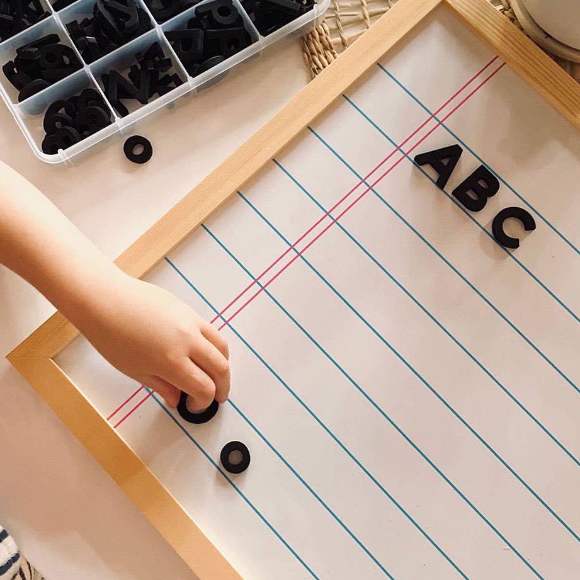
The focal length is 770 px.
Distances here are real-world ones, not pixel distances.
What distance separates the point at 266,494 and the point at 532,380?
219 millimetres

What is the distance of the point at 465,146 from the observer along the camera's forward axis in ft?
2.06

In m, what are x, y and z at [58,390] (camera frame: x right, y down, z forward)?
(-0.18, 0.08, 0.60)

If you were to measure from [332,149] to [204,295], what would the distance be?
0.52 feet

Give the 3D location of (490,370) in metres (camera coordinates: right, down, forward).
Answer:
(0.15, 0.06, 0.59)

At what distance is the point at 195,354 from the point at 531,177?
0.30m

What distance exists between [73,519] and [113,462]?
0.18 ft

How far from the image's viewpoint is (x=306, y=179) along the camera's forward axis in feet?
2.06

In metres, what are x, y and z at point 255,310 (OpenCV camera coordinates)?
(-0.03, 0.02, 0.61)

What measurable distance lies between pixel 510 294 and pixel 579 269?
0.06 meters

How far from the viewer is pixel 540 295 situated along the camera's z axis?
1.99 ft

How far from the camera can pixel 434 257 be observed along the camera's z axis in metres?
0.61

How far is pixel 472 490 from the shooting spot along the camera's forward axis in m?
0.58

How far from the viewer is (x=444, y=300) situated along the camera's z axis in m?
0.61

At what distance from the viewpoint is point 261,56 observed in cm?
66

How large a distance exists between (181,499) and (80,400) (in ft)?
0.36

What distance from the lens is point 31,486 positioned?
0.60 meters

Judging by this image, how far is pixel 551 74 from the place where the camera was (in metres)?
0.62
